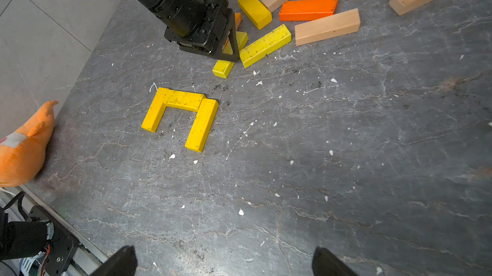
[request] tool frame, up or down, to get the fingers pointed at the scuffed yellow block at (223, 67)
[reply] up
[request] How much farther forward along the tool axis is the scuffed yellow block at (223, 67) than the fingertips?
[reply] roughly 30.8 centimeters
